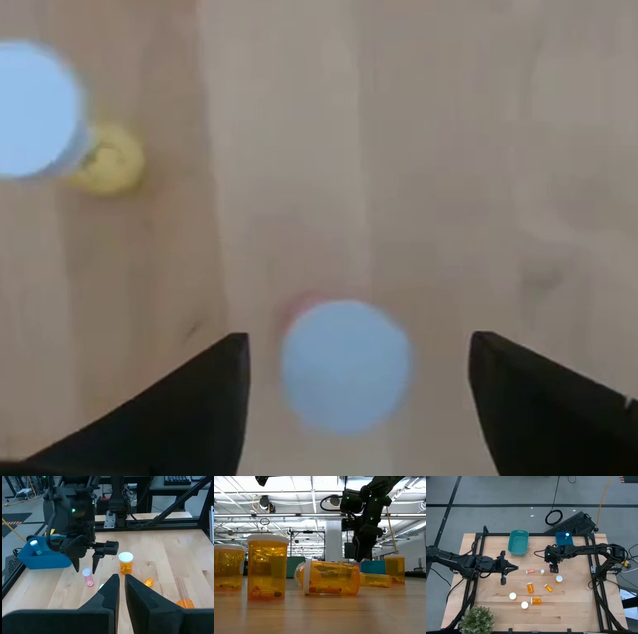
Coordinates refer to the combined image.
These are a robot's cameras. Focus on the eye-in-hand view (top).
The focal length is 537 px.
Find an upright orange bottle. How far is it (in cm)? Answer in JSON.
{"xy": [12, 107], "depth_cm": 10.1}
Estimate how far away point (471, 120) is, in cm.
16.7
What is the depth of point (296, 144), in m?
0.164
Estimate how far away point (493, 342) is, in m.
0.099
